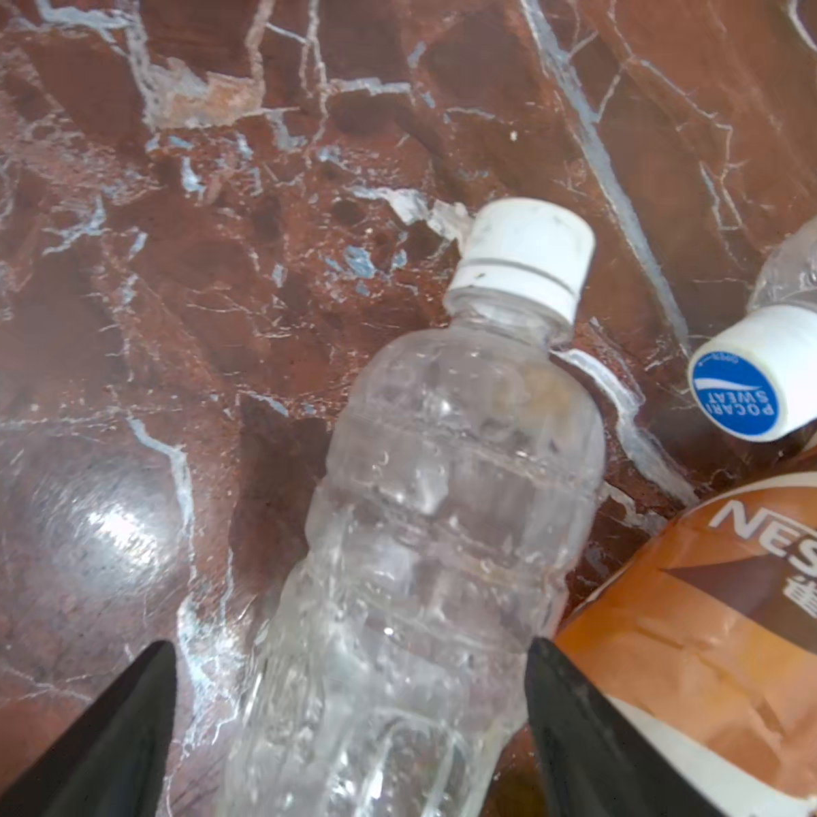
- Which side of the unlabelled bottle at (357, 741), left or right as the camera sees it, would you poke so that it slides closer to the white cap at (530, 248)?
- Left.
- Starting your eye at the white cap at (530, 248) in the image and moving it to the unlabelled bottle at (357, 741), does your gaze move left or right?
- Left.
